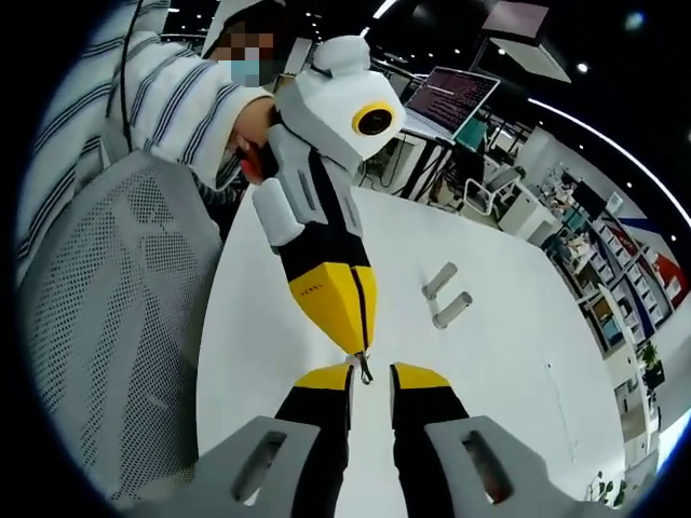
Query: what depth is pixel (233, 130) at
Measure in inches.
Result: 4.7
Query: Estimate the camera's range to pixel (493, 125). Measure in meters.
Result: 4.124
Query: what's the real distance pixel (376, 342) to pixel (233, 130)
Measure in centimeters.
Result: 25.3
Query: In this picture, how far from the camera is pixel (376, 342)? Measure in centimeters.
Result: 25.7
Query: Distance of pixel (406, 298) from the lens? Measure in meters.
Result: 0.323
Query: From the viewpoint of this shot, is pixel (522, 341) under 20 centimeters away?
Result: No.
